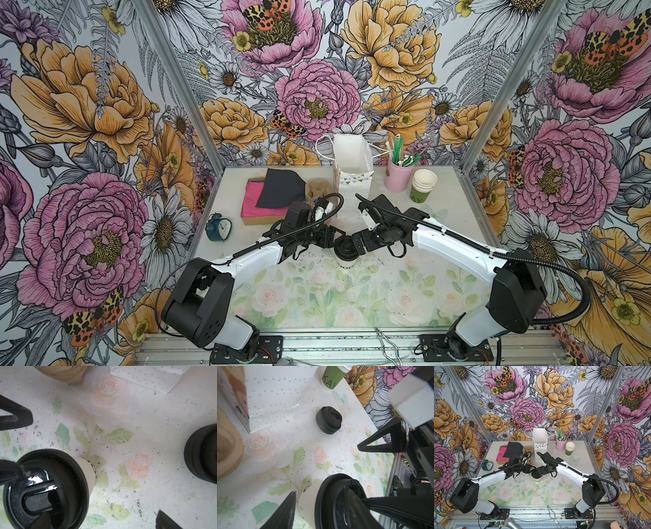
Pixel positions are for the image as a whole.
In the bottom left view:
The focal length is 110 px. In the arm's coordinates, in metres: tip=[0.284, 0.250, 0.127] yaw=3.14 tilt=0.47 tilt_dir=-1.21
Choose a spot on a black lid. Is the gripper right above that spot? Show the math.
Black lid: at (72, 480)
Spot straight below the gripper: (112, 481)
Error right in the picture ≈ -0.027 m
Error up in the picture ≈ 0.029 m
Picture right, in the arm's axes = (cos(yaw), sin(yaw)) = (cos(3.14), sin(3.14)) = (-1.000, 0.002)
Picture up, in the arm's axes = (-sin(yaw), cos(yaw)) = (-0.002, -1.000)
Move = error right × picture right + error up × picture up = -0.027 × (-1.000, 0.002) + 0.029 × (-0.002, -1.000) = (0.027, -0.029) m
Goal = tip + move = (0.284, 0.250) + (0.027, -0.029) = (0.311, 0.221) m
Length of the move = √(0.027² + (-0.029)²) = 0.040 m
Lined up (within 0.02 m)? 0.040 ≥ 0.02, so no
